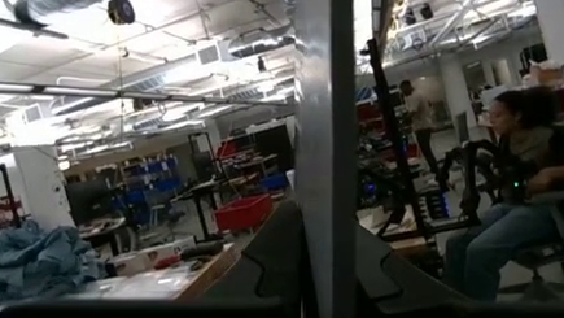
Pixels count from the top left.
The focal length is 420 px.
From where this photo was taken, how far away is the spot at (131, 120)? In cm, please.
531.4 centimeters
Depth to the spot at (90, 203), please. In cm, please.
464.6 centimeters
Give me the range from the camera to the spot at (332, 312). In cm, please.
6.3 centimeters
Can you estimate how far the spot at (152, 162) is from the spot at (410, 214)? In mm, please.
3677 millimeters
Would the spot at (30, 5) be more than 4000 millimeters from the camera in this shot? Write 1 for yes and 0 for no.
0
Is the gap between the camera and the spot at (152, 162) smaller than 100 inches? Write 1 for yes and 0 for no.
0
